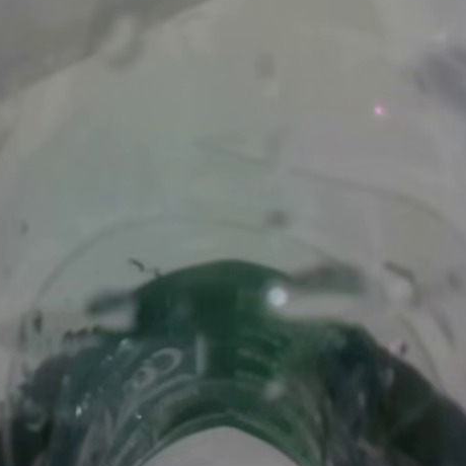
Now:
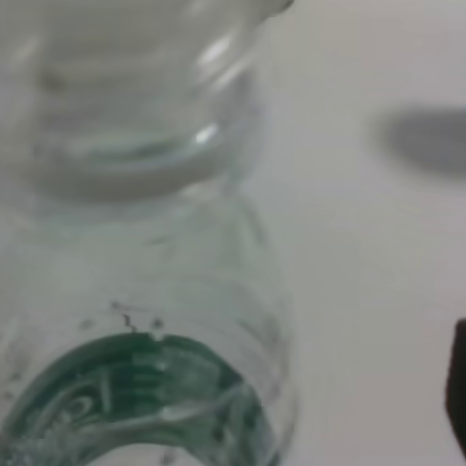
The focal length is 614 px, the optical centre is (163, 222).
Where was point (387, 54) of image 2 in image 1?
out of view
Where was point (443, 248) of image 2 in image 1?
out of view
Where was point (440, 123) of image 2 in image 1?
out of view
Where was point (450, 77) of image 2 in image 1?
out of view
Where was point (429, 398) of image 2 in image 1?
out of view
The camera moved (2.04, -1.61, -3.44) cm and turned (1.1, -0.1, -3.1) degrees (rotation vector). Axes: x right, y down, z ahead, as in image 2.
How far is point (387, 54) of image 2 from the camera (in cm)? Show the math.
In image 1: out of view, so can't triangulate
Depth by eye: about 41.5 cm
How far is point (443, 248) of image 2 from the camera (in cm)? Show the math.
In image 1: out of view, so can't triangulate
Depth by eye: about 27.7 cm
